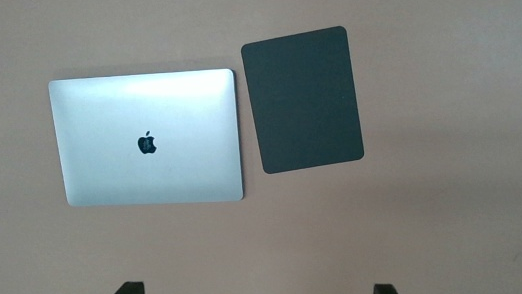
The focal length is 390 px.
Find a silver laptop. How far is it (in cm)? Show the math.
Pixel: (145, 138)
Endpoints: (58, 146), (237, 134)
Apparent size = sqrt((237 - 58)^2 + (146 - 134)^2) = 179 px
Real size ≈ 30.4 cm
Distance = focal length * real size / apparent size = 390 * 30.4 / 179 = 66.2 cm
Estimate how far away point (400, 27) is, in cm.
58.0
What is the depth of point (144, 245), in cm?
67.0
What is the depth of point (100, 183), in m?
0.649
